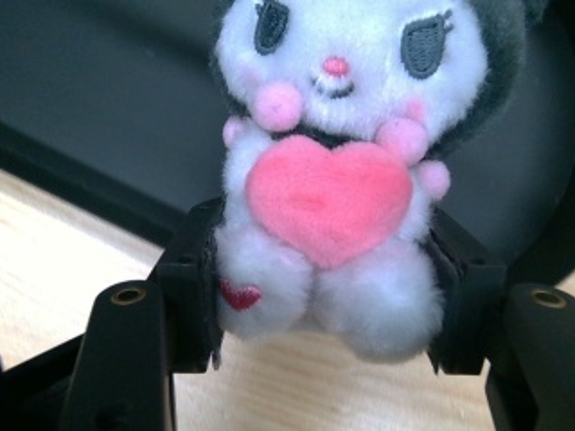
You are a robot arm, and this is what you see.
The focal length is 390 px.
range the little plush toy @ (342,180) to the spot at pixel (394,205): 1.0cm
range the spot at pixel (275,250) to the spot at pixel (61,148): 11.9cm
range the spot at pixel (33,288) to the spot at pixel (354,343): 13.4cm
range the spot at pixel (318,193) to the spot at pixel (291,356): 10.1cm
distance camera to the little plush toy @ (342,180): 6.3cm
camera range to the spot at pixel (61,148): 14.6cm
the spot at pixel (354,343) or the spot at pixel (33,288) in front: The spot at pixel (354,343)
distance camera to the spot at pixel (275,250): 6.7cm
